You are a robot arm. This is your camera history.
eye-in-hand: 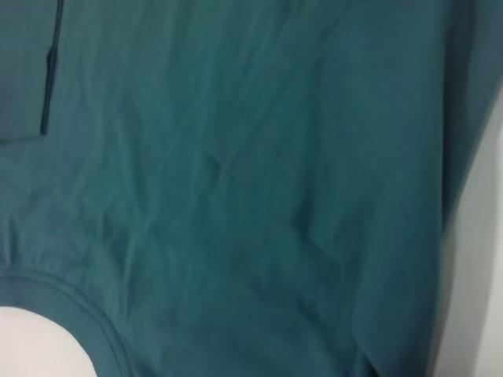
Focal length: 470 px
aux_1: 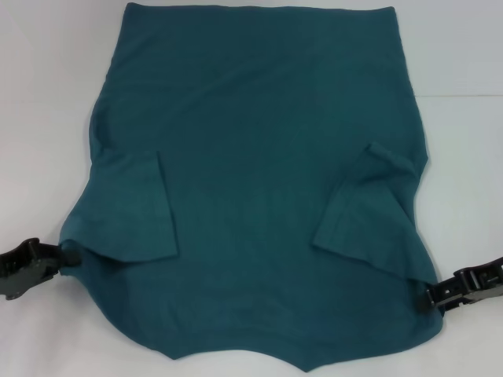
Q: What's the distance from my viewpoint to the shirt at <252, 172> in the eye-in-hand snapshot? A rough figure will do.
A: Roughly 25 cm from the viewpoint.
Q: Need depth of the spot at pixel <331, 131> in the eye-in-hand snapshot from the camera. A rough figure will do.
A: 23 cm, roughly.
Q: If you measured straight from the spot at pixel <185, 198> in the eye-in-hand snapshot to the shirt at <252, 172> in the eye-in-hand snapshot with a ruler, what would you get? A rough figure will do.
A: Looks like 5 cm.
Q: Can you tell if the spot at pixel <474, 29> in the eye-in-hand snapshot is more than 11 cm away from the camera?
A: Yes
